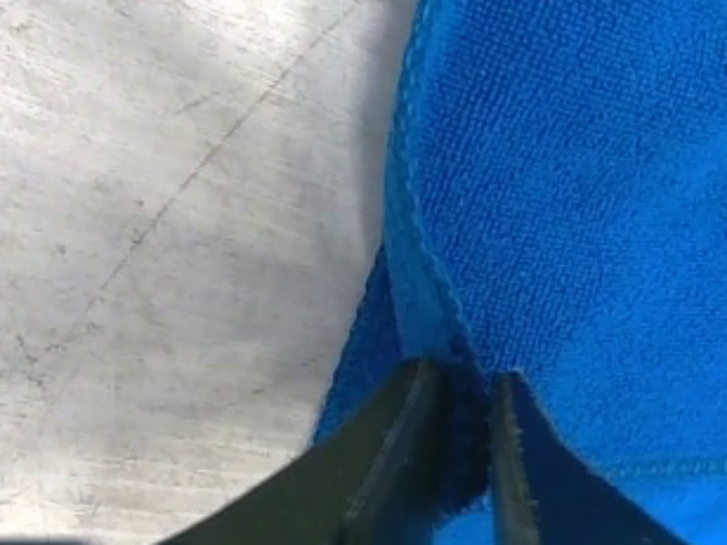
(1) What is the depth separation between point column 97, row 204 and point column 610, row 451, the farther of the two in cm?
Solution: 5.3 cm
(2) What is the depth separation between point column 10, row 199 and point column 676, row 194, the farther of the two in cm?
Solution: 3.2 cm
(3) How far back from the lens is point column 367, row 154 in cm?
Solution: 14.6 cm
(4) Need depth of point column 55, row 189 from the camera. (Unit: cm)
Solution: 13.3 cm
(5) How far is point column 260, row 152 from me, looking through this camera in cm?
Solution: 14.0 cm
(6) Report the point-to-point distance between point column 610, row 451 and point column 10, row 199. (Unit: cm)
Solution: 12.3 cm
